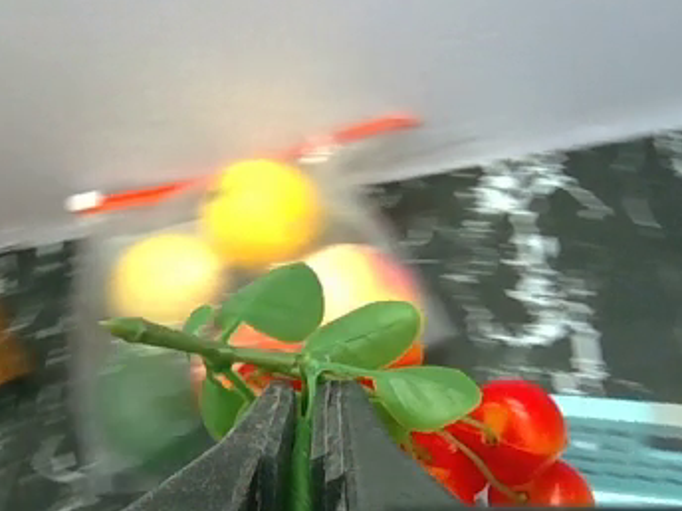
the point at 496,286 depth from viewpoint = 515 mm
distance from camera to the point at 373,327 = 169 mm
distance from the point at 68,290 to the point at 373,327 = 492 mm
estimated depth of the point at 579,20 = 500 mm
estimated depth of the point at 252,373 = 174 mm
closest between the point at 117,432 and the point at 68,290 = The point at 117,432
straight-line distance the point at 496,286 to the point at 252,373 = 363 mm
